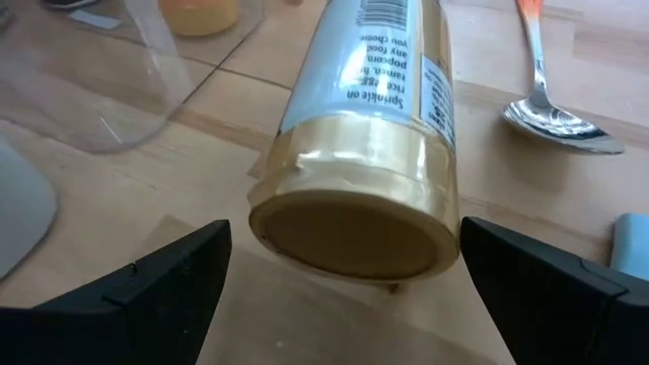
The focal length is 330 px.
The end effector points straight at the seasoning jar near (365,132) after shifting 0.0 cm to the right and 3.8 cm up.
